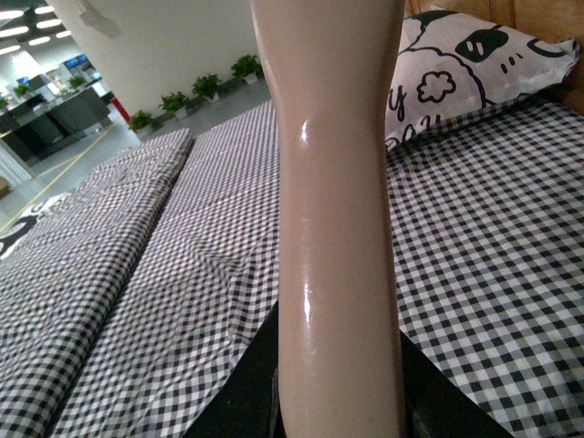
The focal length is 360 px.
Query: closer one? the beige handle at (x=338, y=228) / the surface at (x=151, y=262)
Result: beige handle at (x=338, y=228)
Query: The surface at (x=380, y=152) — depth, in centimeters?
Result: 7.9
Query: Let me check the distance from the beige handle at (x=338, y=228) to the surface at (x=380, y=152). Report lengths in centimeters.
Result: 2.0
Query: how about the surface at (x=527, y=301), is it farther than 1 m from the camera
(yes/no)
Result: No.
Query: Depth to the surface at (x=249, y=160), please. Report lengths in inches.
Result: 47.4
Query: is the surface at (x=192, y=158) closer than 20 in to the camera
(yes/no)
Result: No.
